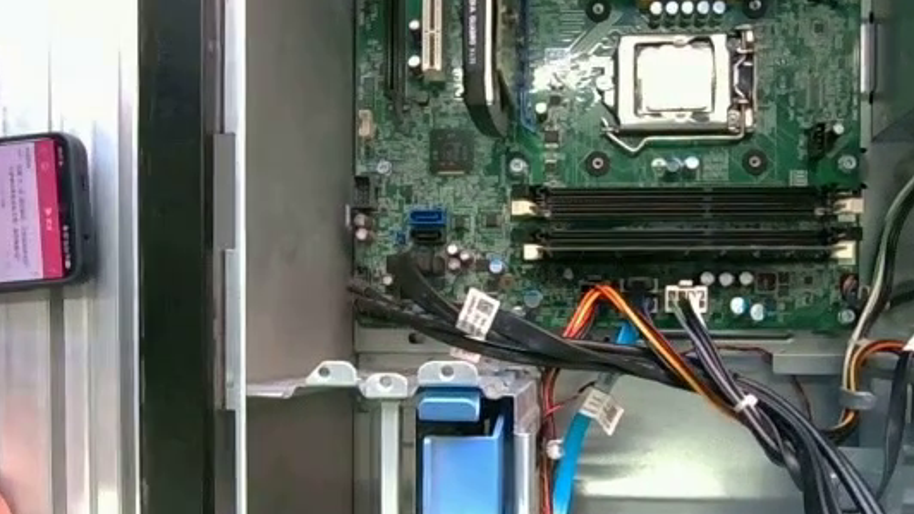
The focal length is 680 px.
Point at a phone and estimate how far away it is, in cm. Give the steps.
Position in the image: (31, 208)
Endpoints: (44, 133), (44, 284)
Span in pixels = 284 − 133 = 151 px
Actual span ≈ 7.9 cm
Depth = focal length × actual span / span in pixels = 680 × 7.9 / 151 = 35.6 cm
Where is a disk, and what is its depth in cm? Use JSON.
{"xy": [461, 475], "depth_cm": 19.4}
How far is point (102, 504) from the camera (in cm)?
36.7
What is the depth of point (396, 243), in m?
0.333
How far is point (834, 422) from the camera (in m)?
0.332
